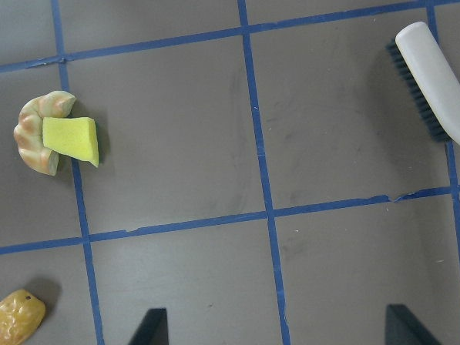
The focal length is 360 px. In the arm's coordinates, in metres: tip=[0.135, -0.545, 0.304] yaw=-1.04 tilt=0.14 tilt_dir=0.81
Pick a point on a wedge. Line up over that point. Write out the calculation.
Wedge: pixel (70, 139)
Spot straight below the gripper: (267, 238)
Error right in the image: about -0.244 m
Error up in the image: about 0.129 m
Image right, in the arm's axes = (cos(yaw), sin(yaw)) = (cos(-1.04), sin(-1.04)) = (0.506, -0.862)
Image up, in the arm's axes = (-sin(yaw), cos(yaw)) = (0.862, 0.506)
Move = error right * image right + error up * image up = -0.244 * (0.506, -0.862) + 0.129 * (0.862, 0.506) = (-0.012, 0.276) m
Target = tip + move = (0.135, -0.545) + (-0.012, 0.276) = (0.123, -0.269) m
Length of the move = sqrt((-0.012)^2 + 0.276^2) = 0.276 m
Lined up already (within 0.02 m)? 0.276 >= 0.02, so no
